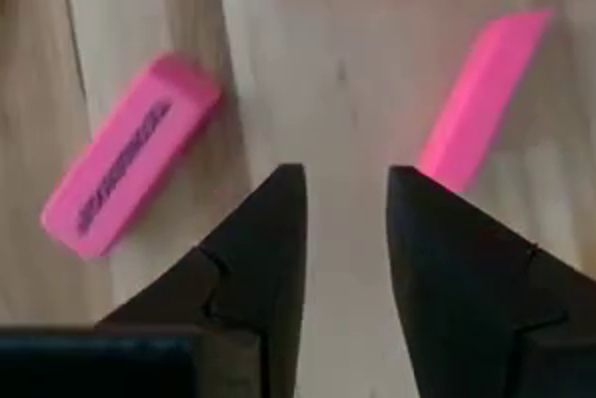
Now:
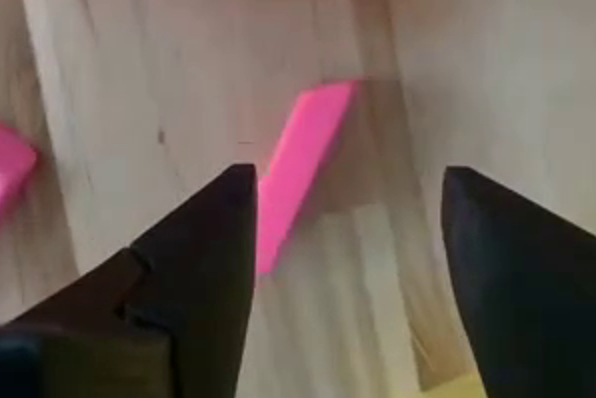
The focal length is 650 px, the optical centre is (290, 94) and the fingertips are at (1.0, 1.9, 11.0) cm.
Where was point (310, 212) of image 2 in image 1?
[494, 145]
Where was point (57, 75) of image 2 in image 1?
[242, 13]
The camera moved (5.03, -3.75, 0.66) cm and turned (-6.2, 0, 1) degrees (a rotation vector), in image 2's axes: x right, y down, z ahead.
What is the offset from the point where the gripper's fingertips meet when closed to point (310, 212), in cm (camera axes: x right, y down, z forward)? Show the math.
Match in image 1: (494, 145)
Lens distortion: small
With the camera's turn undone = (494, 145) rotated by (6.2, 0, -1) degrees = (494, 71)
Disparity in x = 494 - 310 = 184 px
Pixels from centre = 494 - 290 = 204 px
Depth = (focal length * move right - pixels from centre * move ahead) / disparity = (650 * 5.03 - 204 * 0.66) / 184 = (3269.5 - 134.64) / 184 = 3134.86 / 184 = 17.0 cm
Right of the camera = (x - centre x) * depth / focal length = (310 - 290) * 17.0 / 650 = 0.5 cm
Down from the camera = (y - centre y) * depth / focal length = (212 - 94) * 17.0 / 650 = 3.1 cm
Offset = (right, down, depth) - fingertips = (0.5, 3.1, 17.0) - (1.0, 1.9, 11.0) = (-0.5, 1.2, 6.0) cm
Between the fingers? no
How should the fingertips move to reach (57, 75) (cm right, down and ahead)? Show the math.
Match in image 1: (242, 13)
Lens distortion: small
With the camera's turn undone = (242, 13) rotated by (6.2, 0, -1) degrees = (239, -59)
Disparity in x = 239 - 57 = 182 px
Pixels from centre = 239 - 290 = -51 px
Depth = (focal length * move right - pixels from centre * move ahead) / disparity = (650 * 5.03 - (-51) * 0.66) / 182 = (3269.5 - (-33.66)) / 182 = 3303.16 / 182 = 18.1 cm
Right of the camera = (x - centre x) * depth / focal length = (57 - 290) * 18.1 / 650 = -6.5 cm
Down from the camera = (y - centre y) * depth / focal length = (75 - 94) * 18.1 / 650 = -0.5 cm
Offset = (right, down, depth) - fingertips = (-6.5, -0.5, 18.1) - (1.0, 1.9, 11.0) = (-7.5, -2.4, 7.1) cm
Between the fingers? no
